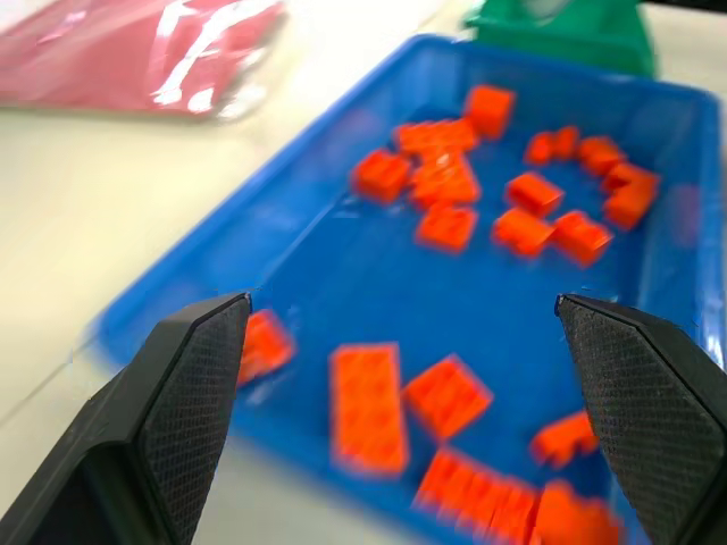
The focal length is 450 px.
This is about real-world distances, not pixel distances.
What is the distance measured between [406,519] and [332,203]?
0.21 metres

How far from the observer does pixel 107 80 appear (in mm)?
417

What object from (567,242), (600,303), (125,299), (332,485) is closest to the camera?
(600,303)

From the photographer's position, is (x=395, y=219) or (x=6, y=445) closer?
(x=6, y=445)

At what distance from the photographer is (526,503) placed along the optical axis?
177 millimetres

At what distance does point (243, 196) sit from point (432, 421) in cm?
14.5

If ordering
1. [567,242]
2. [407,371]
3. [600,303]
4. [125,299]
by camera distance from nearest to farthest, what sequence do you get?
[600,303], [125,299], [407,371], [567,242]

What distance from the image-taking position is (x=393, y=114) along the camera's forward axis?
0.36m

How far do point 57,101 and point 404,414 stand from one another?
16.62 inches

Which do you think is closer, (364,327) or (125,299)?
(125,299)

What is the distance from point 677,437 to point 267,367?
0.18 metres

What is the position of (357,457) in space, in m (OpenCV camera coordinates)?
(-0.002, 0.077, 0.190)

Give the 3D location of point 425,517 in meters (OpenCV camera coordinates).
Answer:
(0.020, 0.076, 0.140)

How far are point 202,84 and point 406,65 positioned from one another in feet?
0.64

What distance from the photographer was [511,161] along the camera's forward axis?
1.140ft

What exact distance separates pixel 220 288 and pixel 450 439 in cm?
13.8

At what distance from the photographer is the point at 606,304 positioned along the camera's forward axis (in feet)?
0.29

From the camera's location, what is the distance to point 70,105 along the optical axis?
1.316 ft

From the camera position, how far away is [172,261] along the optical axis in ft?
0.67

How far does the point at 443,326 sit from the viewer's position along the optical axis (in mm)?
246

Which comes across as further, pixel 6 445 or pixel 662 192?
pixel 662 192

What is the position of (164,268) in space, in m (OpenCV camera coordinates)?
(-0.090, -0.004, 0.202)

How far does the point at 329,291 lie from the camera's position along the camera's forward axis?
26.4 centimetres
